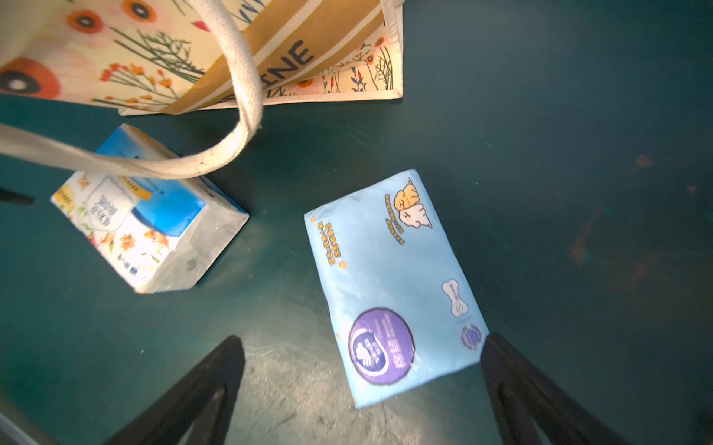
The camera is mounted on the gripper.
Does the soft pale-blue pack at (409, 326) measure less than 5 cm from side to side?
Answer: no
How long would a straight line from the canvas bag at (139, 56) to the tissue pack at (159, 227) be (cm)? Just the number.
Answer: 11.5
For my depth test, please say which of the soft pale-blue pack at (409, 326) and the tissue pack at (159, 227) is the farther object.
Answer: tissue pack
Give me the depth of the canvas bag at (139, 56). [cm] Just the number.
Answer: 15.2
